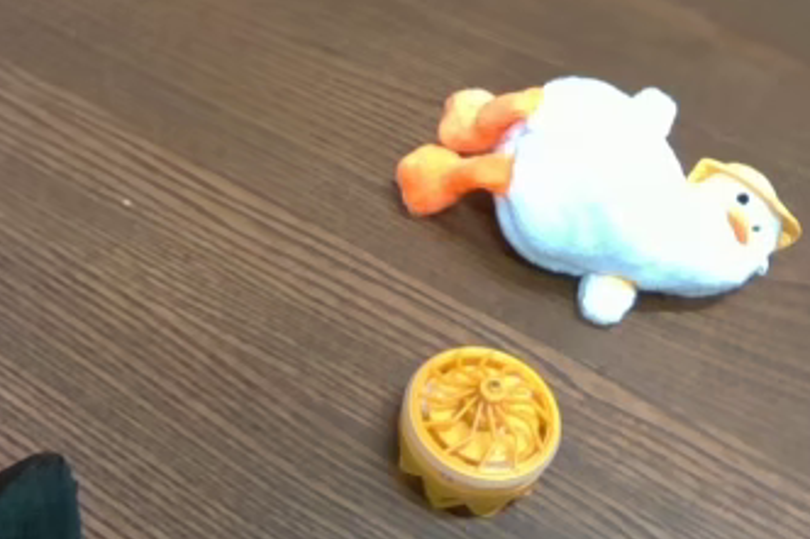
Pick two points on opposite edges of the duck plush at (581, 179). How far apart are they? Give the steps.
True size ≈ 15.1 cm
Opposite edges: (449, 99), (745, 279)
Size in the image = √((745 - 449)² + (279 - 99)²) = 346 px
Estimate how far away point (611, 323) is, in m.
0.33
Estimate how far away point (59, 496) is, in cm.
9.1
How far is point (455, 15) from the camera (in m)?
0.49
